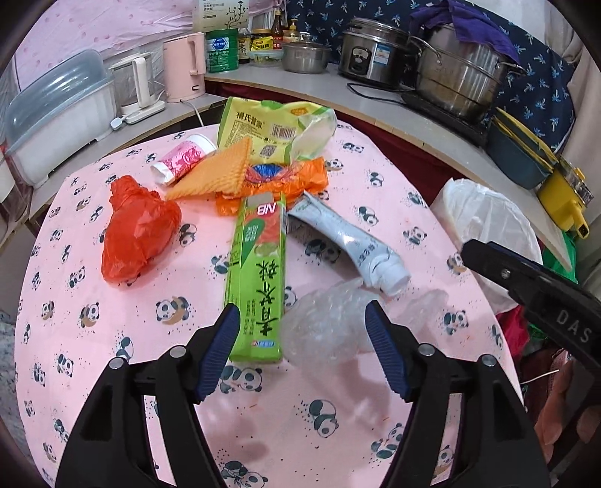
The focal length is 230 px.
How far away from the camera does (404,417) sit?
0.462 feet

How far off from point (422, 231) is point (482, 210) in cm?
24.4

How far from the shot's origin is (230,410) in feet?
0.463

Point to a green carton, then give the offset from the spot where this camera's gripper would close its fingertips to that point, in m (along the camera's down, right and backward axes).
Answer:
(259,277), offset (-0.006, -0.035, -0.060)

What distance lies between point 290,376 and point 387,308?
0.365 ft

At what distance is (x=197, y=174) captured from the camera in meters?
0.250

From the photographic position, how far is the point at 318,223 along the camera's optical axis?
204 mm

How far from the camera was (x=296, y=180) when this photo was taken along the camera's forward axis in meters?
0.274

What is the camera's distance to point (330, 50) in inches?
24.38

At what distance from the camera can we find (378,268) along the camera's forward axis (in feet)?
0.580

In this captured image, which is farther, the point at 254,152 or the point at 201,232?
the point at 254,152

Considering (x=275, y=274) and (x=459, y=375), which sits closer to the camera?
(x=459, y=375)

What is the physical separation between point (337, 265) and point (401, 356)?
0.528 feet

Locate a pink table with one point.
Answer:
(94, 338)

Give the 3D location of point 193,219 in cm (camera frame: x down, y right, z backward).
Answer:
(-3.0, -12.9, -25.6)

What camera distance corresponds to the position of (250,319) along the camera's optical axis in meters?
0.175

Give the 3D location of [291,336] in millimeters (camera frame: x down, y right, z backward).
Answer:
(68, -7, -159)

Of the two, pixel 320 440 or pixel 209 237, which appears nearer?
pixel 320 440

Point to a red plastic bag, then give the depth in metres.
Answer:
(137, 229), 0.167 metres

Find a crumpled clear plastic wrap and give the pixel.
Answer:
(327, 327)

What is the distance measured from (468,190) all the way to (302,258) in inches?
14.39

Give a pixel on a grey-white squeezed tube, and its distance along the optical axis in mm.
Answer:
(349, 240), 190 mm

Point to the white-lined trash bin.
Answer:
[488, 217]
